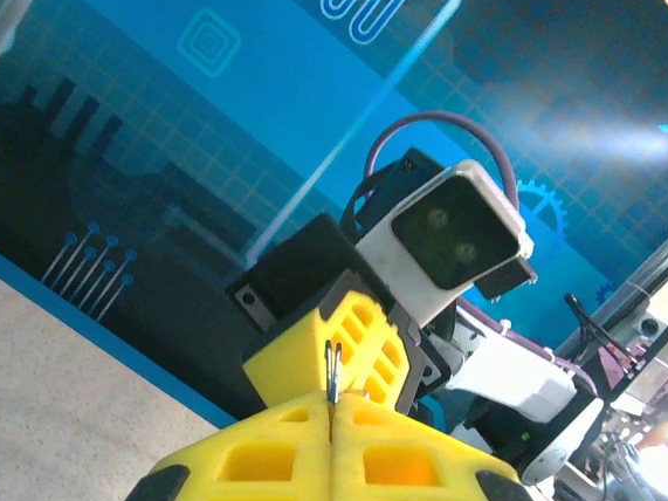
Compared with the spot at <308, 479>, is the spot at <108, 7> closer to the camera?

No.

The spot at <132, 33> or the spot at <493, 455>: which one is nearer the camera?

The spot at <493, 455> is closest.

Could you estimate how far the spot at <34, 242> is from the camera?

Roughly 73.2 cm from the viewpoint.

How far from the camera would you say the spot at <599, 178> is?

Close to 72.4 cm.

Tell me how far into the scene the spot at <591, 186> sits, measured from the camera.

About 72.7 cm.

